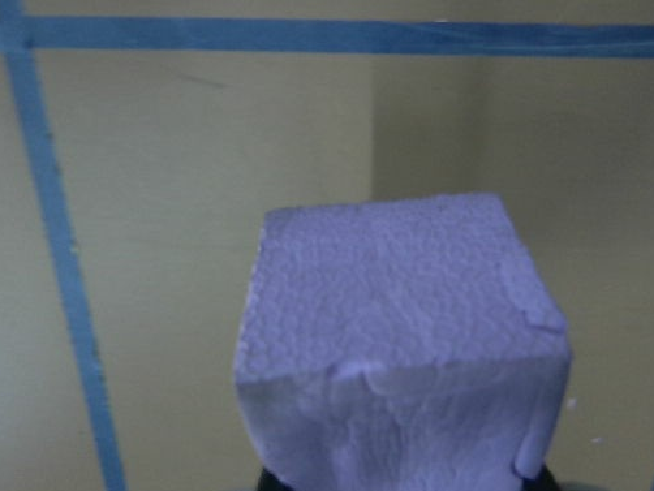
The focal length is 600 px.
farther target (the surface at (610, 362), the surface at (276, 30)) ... the surface at (610, 362)
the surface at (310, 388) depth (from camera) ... 4.3 in
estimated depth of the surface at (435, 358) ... 4.3 in
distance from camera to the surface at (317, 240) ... 5.6 in
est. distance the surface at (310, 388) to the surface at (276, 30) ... 4.8 in
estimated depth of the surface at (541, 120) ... 7.5 in
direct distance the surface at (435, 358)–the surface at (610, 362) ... 6.1 in
